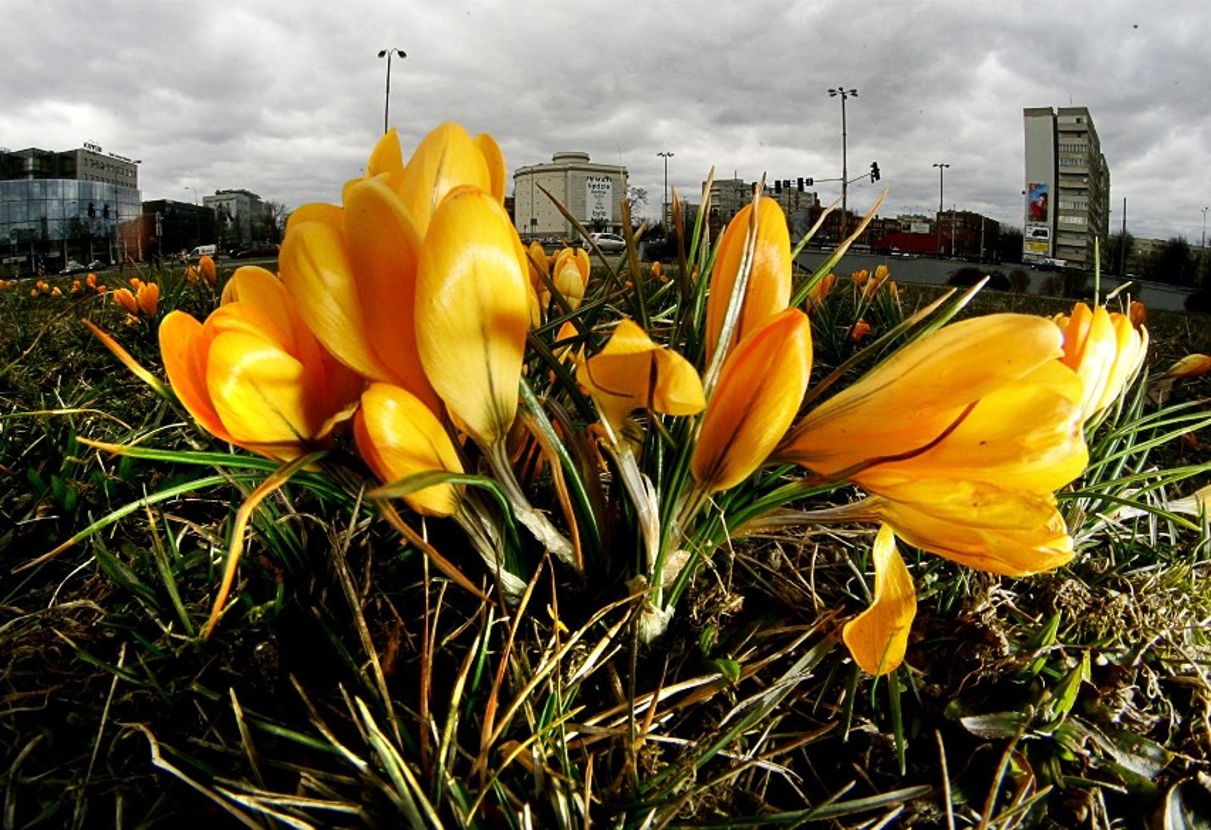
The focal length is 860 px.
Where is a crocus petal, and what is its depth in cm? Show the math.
Pixel: (921, 391)
Edge pixels: (790, 459), (1052, 323)
Span in pixels = sqrt((1052 - 790)**2 + (459 - 323)**2) = 295 px
True span ~ 4.3 cm
Distance = focal length * true span / span in pixels = 860 * 4.3 / 295 = 12.5 cm
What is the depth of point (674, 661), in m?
0.158
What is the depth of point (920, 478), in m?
0.127
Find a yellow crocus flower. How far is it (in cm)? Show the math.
Pixel: (472, 311)
Edge pixels: (469, 186), (481, 445)
Span in pixels = sqrt((481 - 469)**2 + (445 - 186)**2) = 259 px
True span ~ 3.5 cm
Distance = focal length * true span / span in pixels = 860 * 3.5 / 259 = 11.6 cm
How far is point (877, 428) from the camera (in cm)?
12.7
